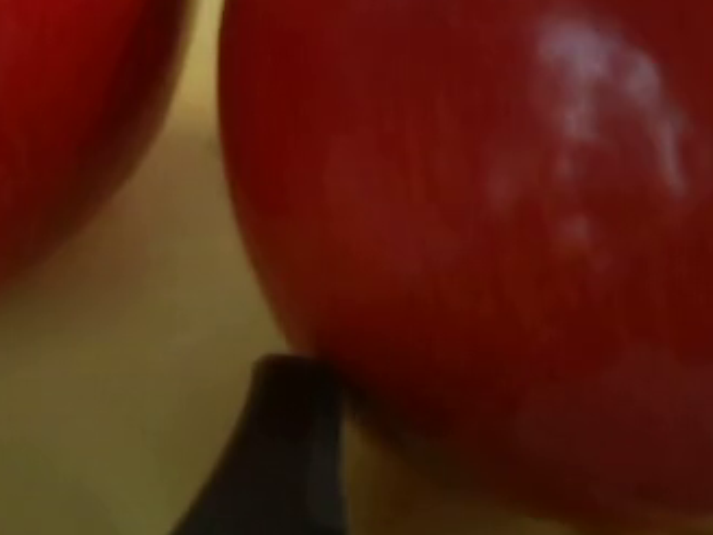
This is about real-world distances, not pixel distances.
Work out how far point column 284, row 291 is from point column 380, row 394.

~1.2 centimeters

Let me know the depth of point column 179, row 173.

~17.3 centimeters

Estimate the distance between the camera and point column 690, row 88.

~8.8 centimeters

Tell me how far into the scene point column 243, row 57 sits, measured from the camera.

~10.8 centimeters

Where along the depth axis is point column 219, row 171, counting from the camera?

~17.5 centimeters

